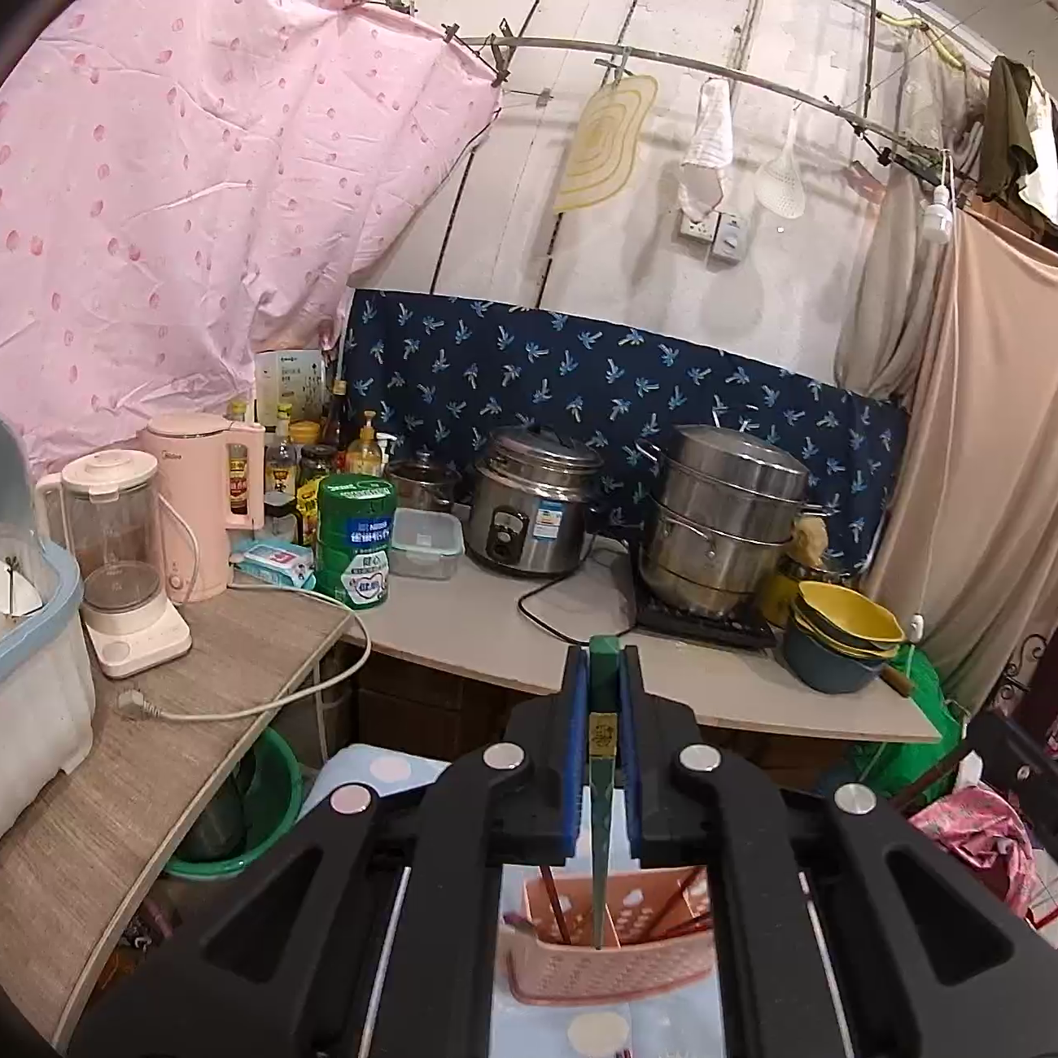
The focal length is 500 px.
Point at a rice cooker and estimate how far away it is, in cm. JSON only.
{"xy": [530, 504], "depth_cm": 90.9}
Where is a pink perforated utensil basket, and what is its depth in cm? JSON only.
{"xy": [614, 952], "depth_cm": 23.8}
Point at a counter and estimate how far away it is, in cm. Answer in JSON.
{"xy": [473, 627], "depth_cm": 77.1}
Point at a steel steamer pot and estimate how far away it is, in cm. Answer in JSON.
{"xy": [726, 520], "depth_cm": 84.2}
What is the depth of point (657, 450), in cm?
117.6
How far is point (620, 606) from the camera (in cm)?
97.2
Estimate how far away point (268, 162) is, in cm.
55.0
